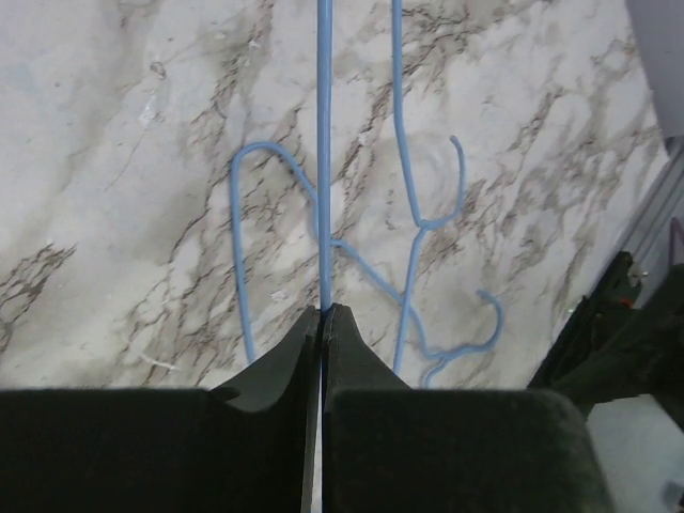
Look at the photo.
Prompt: Let me know the depth of the point at [383, 309]. Report lengths in centimeters.
Response: 31.8 centimeters

Prompt: How far away from the viewer does the point at [30, 379] sit, in centimeters?
Response: 20.4 centimeters

Prompt: What is the true 3D distance from the point at [383, 309] to the point at [393, 363], in centimeters?
Response: 4.7 centimeters

